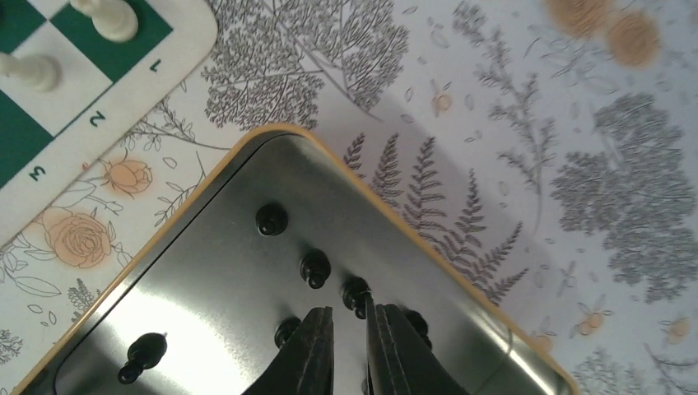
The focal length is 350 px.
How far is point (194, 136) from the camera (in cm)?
17.1
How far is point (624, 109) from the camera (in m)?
0.200
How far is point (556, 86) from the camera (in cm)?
19.3
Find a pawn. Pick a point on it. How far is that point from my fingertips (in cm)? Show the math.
Where the fingertips would meet: at (357, 326), depth ~ 9.5 cm
Pawn: at (32, 69), depth ~ 15.4 cm
Forward = object depth - fingertip depth = 15.4 - 9.5 = 5.9 cm
Right of the fingertips ~ -14.2 cm
Down from the fingertips ~ -9.2 cm
Distance = sqrt(forward**2 + right**2 + down**2) = sqrt(5.9**2 + (-14.2)**2 + (-9.2)**2) = 17.9 cm
